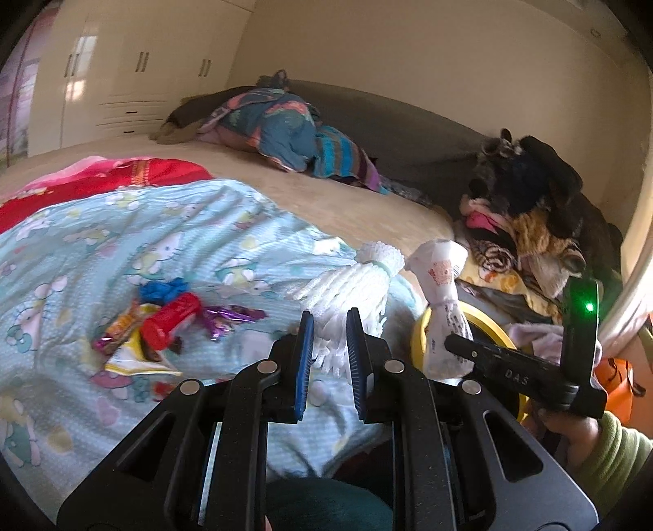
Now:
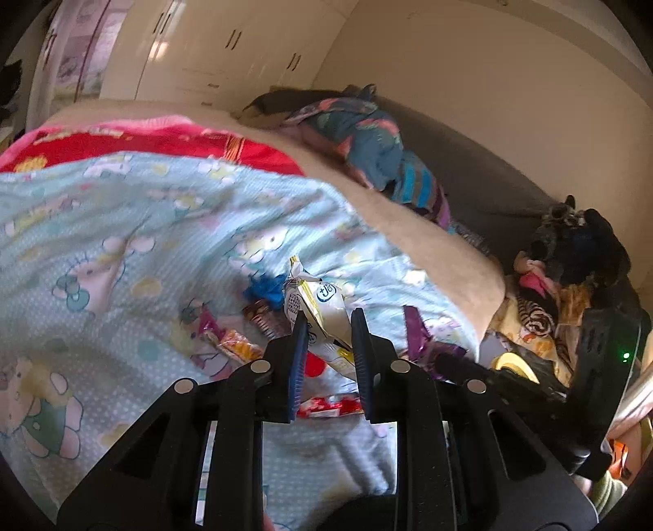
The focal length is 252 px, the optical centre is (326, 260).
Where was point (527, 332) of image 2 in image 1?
[487, 271]
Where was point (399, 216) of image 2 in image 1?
[322, 190]
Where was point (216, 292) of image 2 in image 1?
[118, 308]
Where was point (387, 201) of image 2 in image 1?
[309, 179]
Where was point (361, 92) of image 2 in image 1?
[271, 81]
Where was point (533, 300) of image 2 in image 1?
[484, 239]
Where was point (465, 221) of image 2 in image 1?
[400, 179]
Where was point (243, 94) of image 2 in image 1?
[162, 112]
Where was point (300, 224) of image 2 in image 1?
[198, 226]
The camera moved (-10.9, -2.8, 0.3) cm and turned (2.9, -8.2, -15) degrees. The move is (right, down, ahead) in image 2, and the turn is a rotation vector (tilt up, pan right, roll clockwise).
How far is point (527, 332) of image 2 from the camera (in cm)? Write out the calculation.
Same point in image 1: (487, 271)
Lens distortion: too large to triangulate
Depth: about 81.5 cm
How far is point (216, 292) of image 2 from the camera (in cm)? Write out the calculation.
Same point in image 1: (118, 308)
Lens distortion: too large to triangulate
Depth: about 26.2 cm
